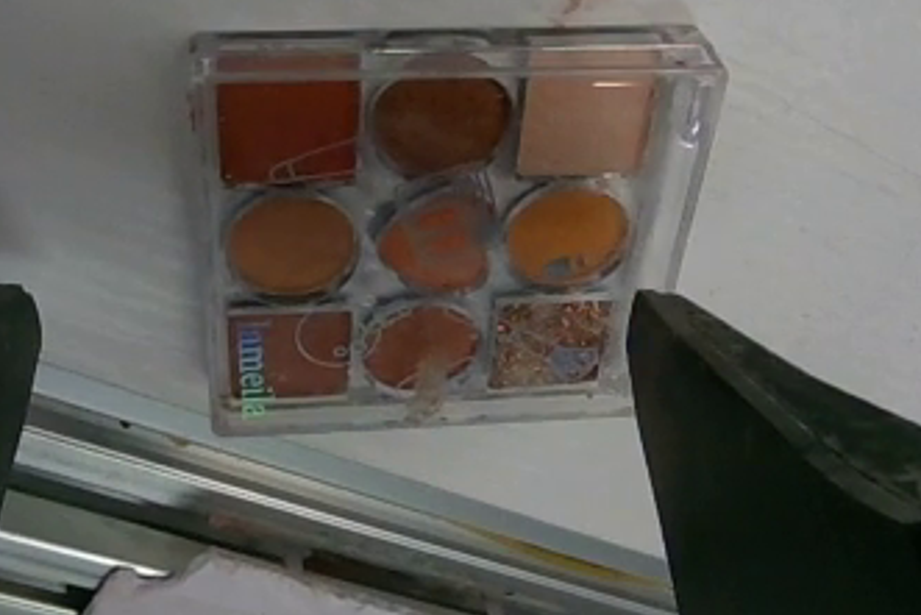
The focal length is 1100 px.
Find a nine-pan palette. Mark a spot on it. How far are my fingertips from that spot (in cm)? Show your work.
Where the fingertips would meet: at (327, 309), depth ~ 14.9 cm
Nine-pan palette: at (443, 226), depth ~ 16.0 cm
Ahead = object depth - fingertip depth = 16.0 - 14.9 = 1.1 cm
Right of the fingertips ~ 1.7 cm
Down from the fingertips ~ -1.1 cm
Total distance = sqrt(ahead**2 + right**2 + down**2) = sqrt(1.1**2 + 1.7**2 + (-1.1)**2) = 2.3 cm
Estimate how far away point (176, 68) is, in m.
0.146
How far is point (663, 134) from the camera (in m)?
0.159
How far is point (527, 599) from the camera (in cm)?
23.1
